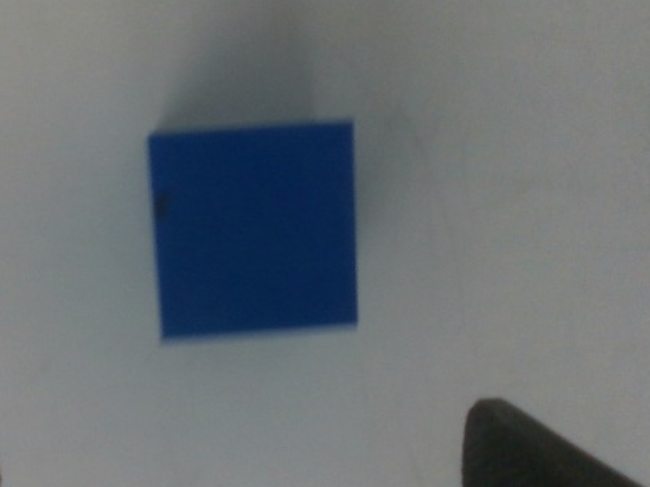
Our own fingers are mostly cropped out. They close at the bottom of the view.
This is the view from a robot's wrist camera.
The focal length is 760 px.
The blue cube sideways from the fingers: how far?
6 mm to the right

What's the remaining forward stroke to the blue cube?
approximately 76 mm

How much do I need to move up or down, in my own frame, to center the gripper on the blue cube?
27 mm up

